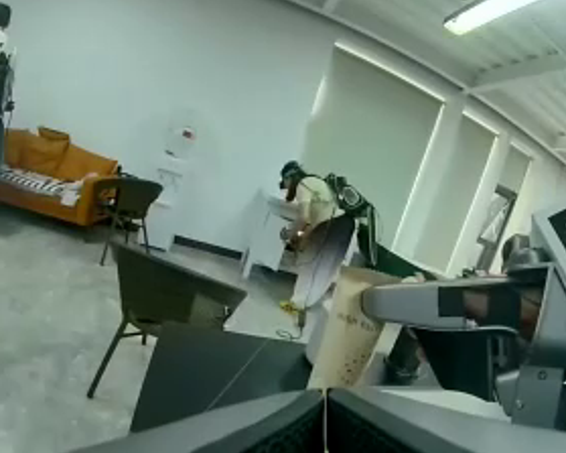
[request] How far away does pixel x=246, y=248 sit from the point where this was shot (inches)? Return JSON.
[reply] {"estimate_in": 129.0}
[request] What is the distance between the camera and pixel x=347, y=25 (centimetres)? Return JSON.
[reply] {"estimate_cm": 299.3}
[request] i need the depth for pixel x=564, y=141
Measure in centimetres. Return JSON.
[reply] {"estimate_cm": 320.9}
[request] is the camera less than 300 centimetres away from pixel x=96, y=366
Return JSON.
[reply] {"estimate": true}
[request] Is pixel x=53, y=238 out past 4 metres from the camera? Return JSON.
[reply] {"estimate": false}
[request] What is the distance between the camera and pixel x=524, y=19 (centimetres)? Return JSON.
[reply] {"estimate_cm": 180.7}
